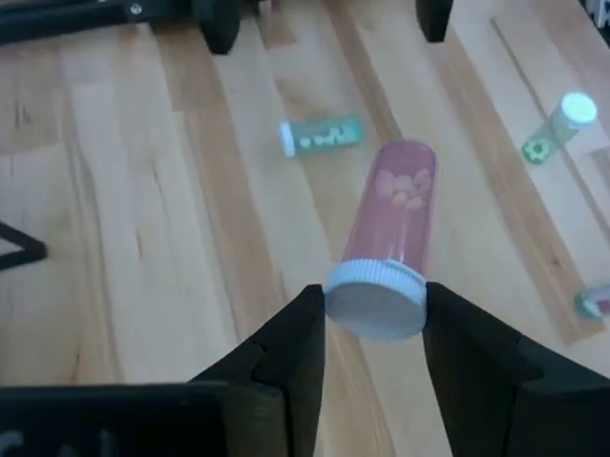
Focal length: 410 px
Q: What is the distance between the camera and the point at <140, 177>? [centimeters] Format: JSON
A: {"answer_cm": 32.1}
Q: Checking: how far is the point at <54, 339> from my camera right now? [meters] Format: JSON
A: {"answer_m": 0.280}
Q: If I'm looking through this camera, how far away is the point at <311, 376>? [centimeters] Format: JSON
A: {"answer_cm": 7.9}
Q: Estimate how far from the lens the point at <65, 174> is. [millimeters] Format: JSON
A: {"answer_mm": 320}
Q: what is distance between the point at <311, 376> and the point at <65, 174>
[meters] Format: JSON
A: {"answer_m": 0.309}
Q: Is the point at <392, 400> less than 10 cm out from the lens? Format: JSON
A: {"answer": false}
